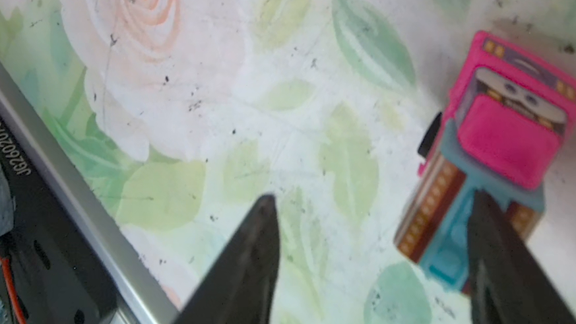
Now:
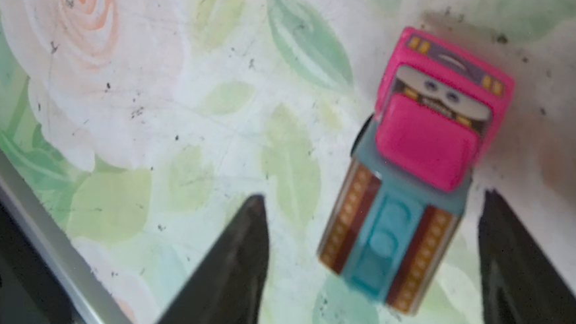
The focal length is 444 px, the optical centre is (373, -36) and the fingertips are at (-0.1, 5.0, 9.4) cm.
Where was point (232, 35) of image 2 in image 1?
[295, 35]
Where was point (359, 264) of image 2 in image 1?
[438, 254]
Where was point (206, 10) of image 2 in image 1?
[270, 10]
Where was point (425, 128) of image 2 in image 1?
[509, 127]
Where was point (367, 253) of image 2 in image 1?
[447, 244]
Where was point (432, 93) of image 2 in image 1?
[512, 95]
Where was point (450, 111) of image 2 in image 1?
[531, 113]
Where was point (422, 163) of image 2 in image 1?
[505, 161]
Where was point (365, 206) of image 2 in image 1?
[447, 199]
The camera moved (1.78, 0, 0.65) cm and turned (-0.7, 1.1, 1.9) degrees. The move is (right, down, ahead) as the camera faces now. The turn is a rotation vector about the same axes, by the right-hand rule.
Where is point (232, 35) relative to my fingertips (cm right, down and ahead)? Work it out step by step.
Same point in image 1: (295, 35)
Lens distortion: small
Corrected for the turn = (295, 35) rotated by (0.7, -1.1, -1.9) degrees = (289, 32)
Disparity in x = 289 - 232 = 57 px
Pixels from centre = 289 - 373 = -84 px
Depth = (focal length × move right - pixels from centre × move ahead) / disparity = (444 × 1.78 - (-84) × 0.65) / 57 = (790.32 - (-54.6)) / 57 = 844.92 / 57 = 14.8 cm
Right of the camera ≈ -4.7 cm
Down from the camera ≈ 2.2 cm
From the fingertips = (right, down, depth) - fingertips = (-4.7, 2.2, 14.8) - (-0.1, 5.0, 9.4) = (-4.6, -2.8, 5.4) cm
If I closed now, would that point be between the fingertips? no
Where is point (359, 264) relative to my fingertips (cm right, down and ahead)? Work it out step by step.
Same point in image 1: (438, 254)
Lens distortion: small
Corrected for the turn = (438, 254) rotated by (0.7, -1.1, -1.9) degrees = (438, 243)
Disparity in x = 438 - 359 = 79 px
Pixels from centre = 438 - 373 = 65 px
Depth = (focal length × move right - pixels from centre × move ahead) / disparity = (444 × 1.78 - 65 × 0.65) / 79 = (790.32 - 42.25) / 79 = 748.07 / 79 = 9.5 cm
Right of the camera ≈ -0.3 cm
Down from the camera ≈ 6.0 cm
From the fingertips = (right, down, depth) - fingertips = (-0.3, 6.0, 9.5) - (-0.1, 5.0, 9.4) = (-0.2, 1.0, 0.1) cm
If I closed now, would that point be between the fingertips? yes
